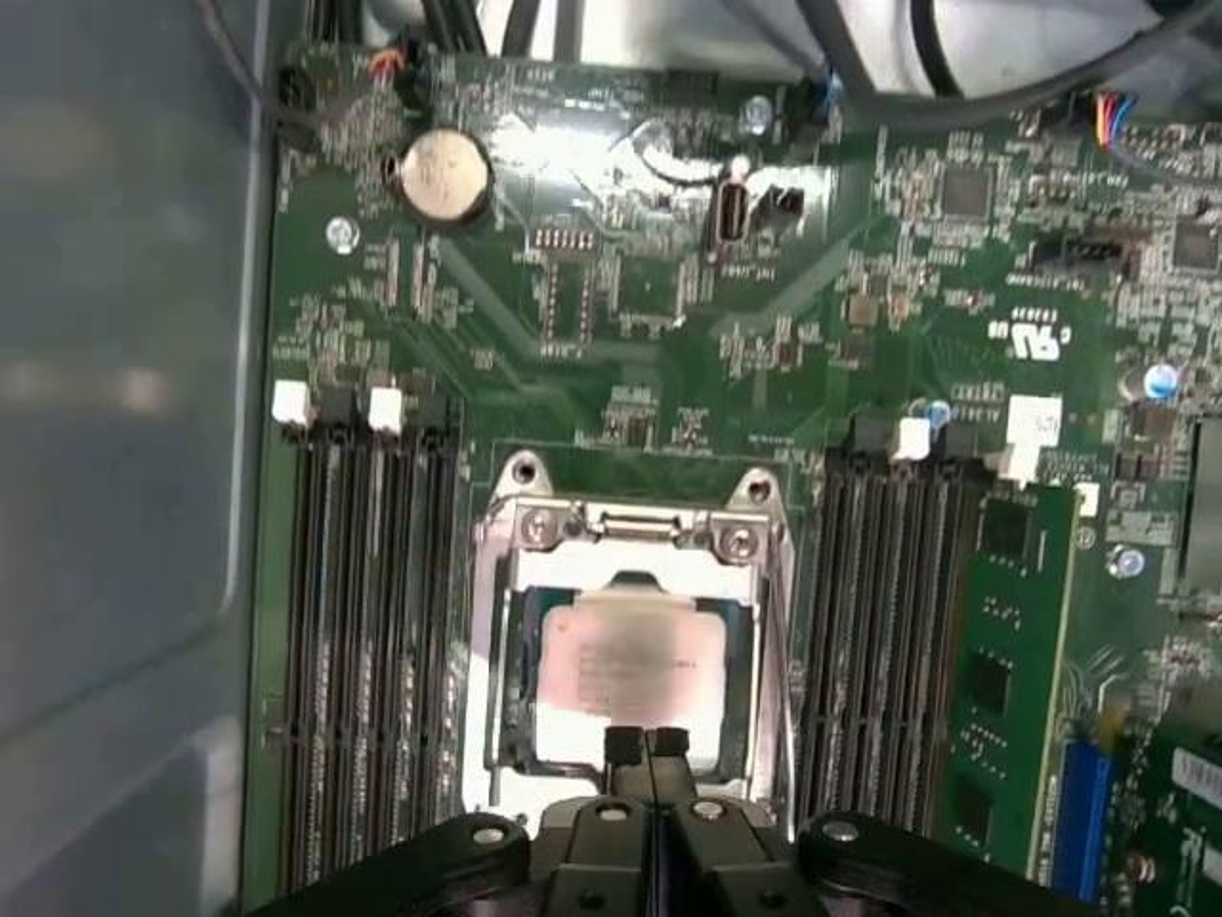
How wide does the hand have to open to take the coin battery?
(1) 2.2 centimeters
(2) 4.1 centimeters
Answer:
(1)
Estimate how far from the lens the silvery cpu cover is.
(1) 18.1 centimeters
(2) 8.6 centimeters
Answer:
(1)
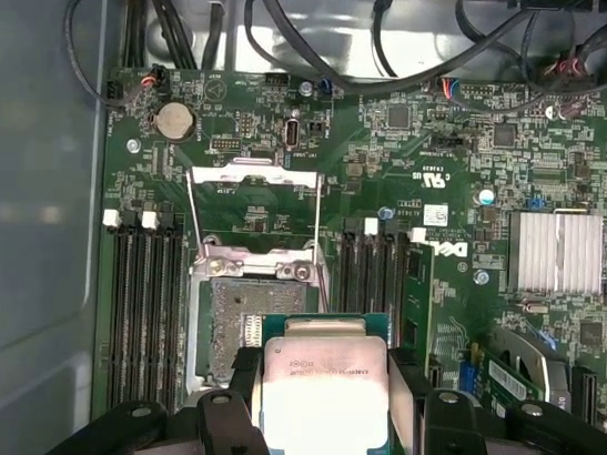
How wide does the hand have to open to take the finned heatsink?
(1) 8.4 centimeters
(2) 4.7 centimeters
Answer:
(2)
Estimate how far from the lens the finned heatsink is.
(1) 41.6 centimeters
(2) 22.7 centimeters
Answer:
(2)
